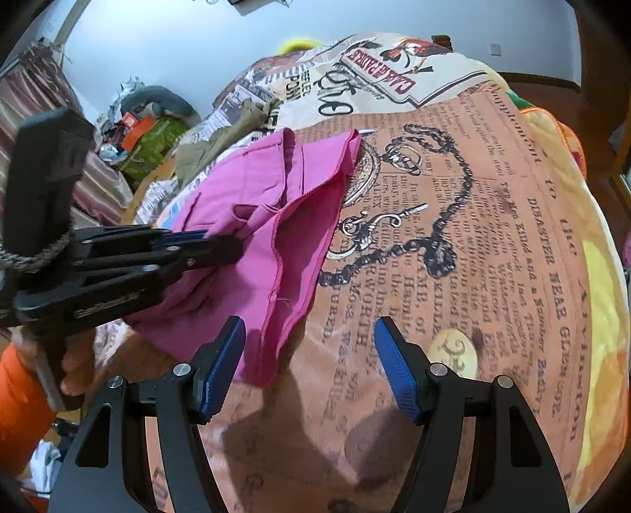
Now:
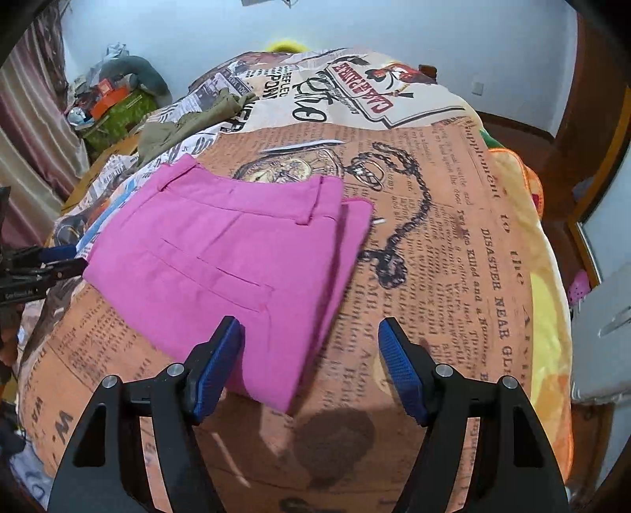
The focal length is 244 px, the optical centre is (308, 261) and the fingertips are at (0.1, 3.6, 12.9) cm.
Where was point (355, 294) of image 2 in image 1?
[405, 287]
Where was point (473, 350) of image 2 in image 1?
[529, 336]
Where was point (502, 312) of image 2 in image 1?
[558, 288]
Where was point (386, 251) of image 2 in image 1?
[432, 237]
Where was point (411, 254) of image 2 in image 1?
[459, 237]
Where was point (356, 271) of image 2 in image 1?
[404, 263]
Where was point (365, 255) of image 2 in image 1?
[412, 245]
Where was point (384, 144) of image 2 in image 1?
[415, 125]
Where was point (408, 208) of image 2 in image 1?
[450, 189]
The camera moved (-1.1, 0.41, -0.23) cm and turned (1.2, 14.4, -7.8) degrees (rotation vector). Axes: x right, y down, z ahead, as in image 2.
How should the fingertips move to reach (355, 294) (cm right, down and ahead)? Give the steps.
Match in image 1: (405, 287)
Lens distortion: too large to triangulate
Depth ≈ 15.7 cm
Right of the camera = (x - centre x) * depth / focal length = (355 - 308) * 15.7 / 244 = 3.0 cm
Down from the camera = (y - centre y) * depth / focal length = (294 - 261) * 15.7 / 244 = 2.1 cm
Offset = (right, down, depth) - fingertips = (3.0, 2.1, 15.7) - (0.1, 3.6, 12.9) = (2.9, -1.5, 2.8) cm
Would the fingertips close on that exact spot? no
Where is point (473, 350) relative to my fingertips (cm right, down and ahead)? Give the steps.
Match in image 1: (529, 336)
Lens distortion: too large to triangulate
Depth ≈ 13.6 cm
Right of the camera ≈ 11.8 cm
Down from the camera ≈ 6.3 cm
Offset = (right, down, depth) - fingertips = (11.8, 6.3, 13.6) - (0.1, 3.6, 12.9) = (11.7, 2.7, 0.7) cm
Would the fingertips close on that exact spot? no
